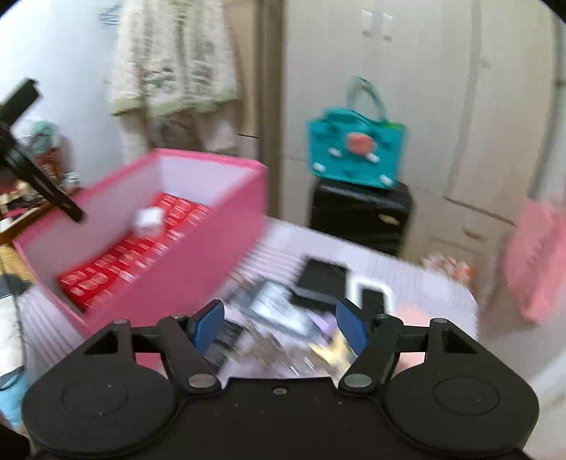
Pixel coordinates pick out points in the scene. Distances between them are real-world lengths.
distance between the point at (448, 229) and the point at (189, 66):
1246 mm
distance between the point at (85, 241) and the point at (442, 421):
407 mm
distance between the point at (361, 214) and the point at (467, 206):
465 mm
the point at (189, 66) vs the point at (85, 241) farther:
The point at (189, 66)
the point at (442, 421)/the point at (467, 206) farther from lens:
The point at (467, 206)
depth at the point at (448, 229):
923 mm
